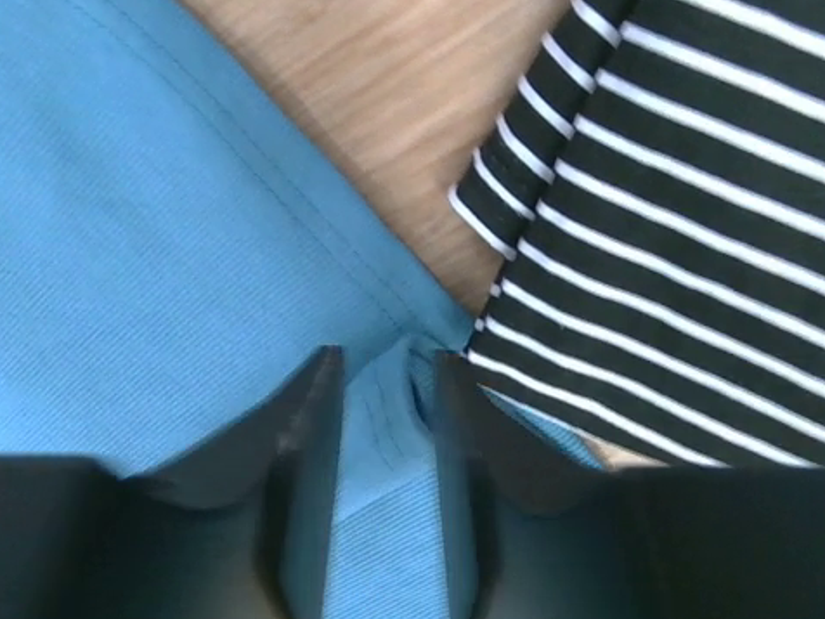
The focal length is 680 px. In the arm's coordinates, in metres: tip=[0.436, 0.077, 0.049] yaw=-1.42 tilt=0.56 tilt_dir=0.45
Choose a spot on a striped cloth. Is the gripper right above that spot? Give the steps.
Striped cloth: pixel (708, 184)
Where the gripper would land: (404, 319)
Gap right in the picture ≈ 0.062 m
Gap up in the picture ≈ 0.042 m
Picture right, in the arm's axes = (cos(yaw), sin(yaw)) = (cos(-1.42), sin(-1.42)) = (0.150, -0.989)
Picture up, in the arm's axes = (-sin(yaw), cos(yaw)) = (0.989, 0.150)
Move = gap right * picture right + gap up * picture up = 0.062 * (0.150, -0.989) + 0.042 * (0.989, 0.150) = (0.051, -0.055) m
New position = tip + move = (0.436, 0.077) + (0.051, -0.055) = (0.487, 0.022) m
Distance to move = sqrt(0.051^2 + (-0.055)^2) = 0.075 m
Lined up (within 0.02 m)? 0.075 >= 0.02, so no
